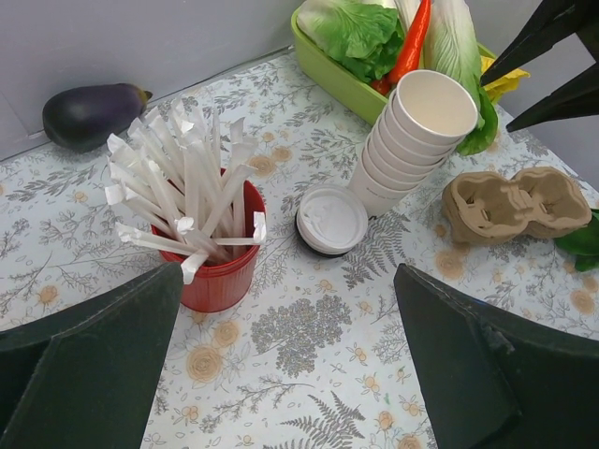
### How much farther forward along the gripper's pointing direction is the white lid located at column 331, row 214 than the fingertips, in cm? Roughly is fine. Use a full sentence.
Counting only the direction the gripper points, the white lid located at column 331, row 214 is ahead of the jaw tips by 24 cm.

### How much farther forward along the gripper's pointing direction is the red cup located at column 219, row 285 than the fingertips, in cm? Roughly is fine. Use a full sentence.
Counting only the direction the gripper points, the red cup located at column 219, row 285 is ahead of the jaw tips by 10 cm.

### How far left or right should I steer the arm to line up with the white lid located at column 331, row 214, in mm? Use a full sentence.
Seen from the wrist camera, the white lid located at column 331, row 214 is offset from the fingertips by 52 mm right.

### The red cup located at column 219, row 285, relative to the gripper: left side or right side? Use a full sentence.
The lateral correction needed for the red cup located at column 219, row 285 is to the left.

